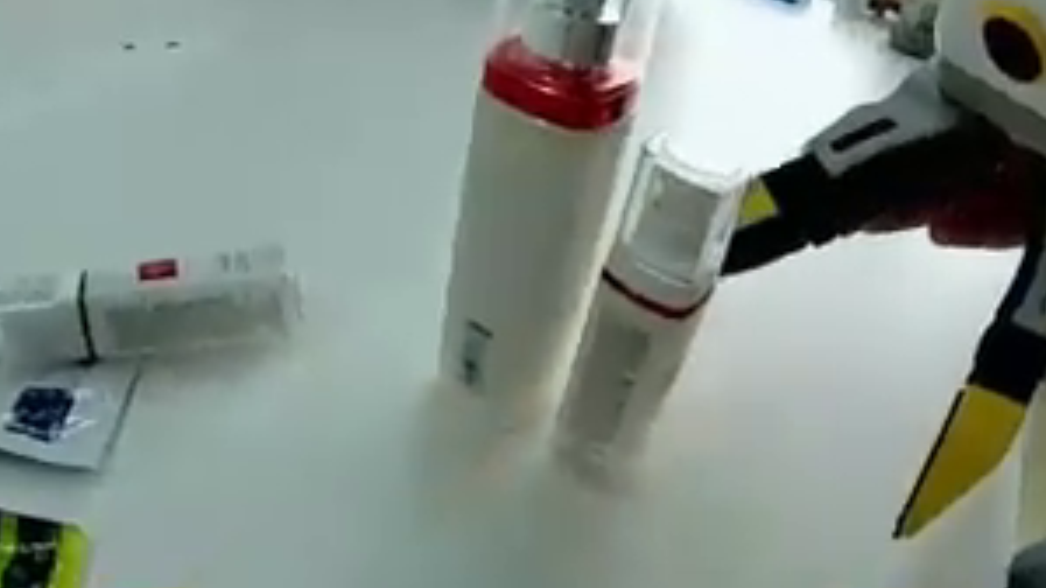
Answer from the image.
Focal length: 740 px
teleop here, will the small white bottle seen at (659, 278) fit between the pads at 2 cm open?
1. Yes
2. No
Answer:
2.
